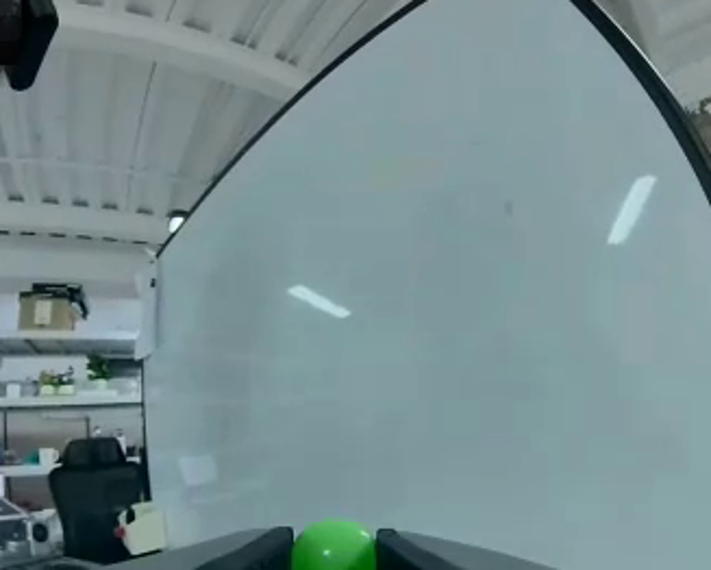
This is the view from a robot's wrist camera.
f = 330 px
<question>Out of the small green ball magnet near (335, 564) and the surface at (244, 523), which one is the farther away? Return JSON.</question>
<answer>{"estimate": "surface at (244, 523)"}</answer>
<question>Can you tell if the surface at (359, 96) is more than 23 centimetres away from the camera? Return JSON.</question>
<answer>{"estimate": true}</answer>
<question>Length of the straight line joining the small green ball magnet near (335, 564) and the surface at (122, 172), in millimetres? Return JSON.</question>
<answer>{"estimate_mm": 2641}</answer>
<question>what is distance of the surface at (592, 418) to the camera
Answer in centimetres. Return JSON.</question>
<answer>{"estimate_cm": 19.8}</answer>
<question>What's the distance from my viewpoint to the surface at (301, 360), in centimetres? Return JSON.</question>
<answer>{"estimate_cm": 40.5}</answer>
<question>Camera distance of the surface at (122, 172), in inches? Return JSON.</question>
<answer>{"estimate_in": 78.5}</answer>
